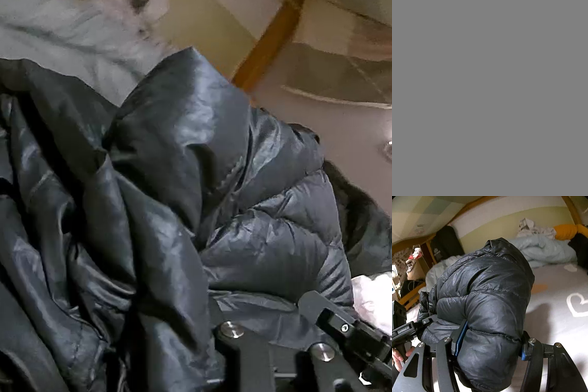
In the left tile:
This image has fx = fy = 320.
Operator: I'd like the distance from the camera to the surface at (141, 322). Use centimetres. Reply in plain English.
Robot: The surface at (141, 322) appears at a camera distance of 7.2 centimetres.
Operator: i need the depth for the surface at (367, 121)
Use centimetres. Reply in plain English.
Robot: The z-distance from the camera to the surface at (367, 121) is 104.9 centimetres.
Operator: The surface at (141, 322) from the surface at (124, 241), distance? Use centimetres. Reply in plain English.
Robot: As the crow flies, the surface at (141, 322) to the surface at (124, 241) is 2.1 centimetres.
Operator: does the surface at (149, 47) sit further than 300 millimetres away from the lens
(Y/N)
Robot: Y
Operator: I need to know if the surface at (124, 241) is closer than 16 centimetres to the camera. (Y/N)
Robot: Y
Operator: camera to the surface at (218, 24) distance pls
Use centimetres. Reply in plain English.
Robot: The surface at (218, 24) has a depth from the camera of 115.5 centimetres.
